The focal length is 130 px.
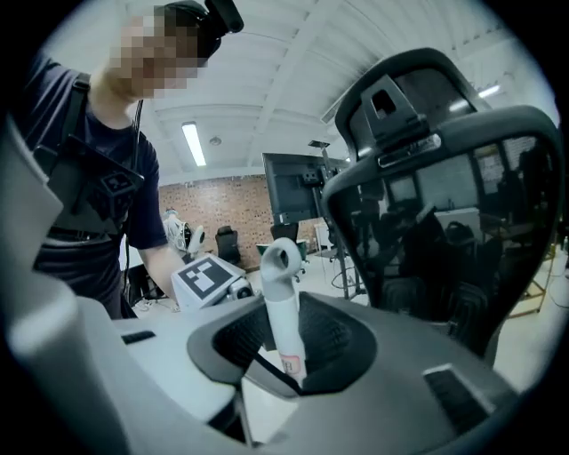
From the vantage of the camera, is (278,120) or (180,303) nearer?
(180,303)

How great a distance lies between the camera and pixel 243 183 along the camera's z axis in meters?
3.187

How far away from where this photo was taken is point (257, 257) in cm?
322.0

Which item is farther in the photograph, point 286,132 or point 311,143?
point 286,132

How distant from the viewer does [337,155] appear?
3.308m

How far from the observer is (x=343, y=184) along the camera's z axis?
10.54 inches

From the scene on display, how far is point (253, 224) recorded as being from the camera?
10.602ft

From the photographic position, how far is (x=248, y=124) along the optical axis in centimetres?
201.8

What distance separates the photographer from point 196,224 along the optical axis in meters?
2.720

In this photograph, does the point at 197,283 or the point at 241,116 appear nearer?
the point at 197,283

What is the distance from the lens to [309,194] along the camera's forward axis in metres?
1.249

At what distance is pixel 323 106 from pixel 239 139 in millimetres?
1687

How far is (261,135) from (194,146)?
46.06 inches

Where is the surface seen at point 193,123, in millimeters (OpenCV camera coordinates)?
(-1132, -1301, 1248)

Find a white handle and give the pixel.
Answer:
(282, 303)

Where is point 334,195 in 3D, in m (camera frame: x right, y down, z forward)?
(0.126, -0.074, 0.312)

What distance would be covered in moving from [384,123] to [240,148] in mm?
3196

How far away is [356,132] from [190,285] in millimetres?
401
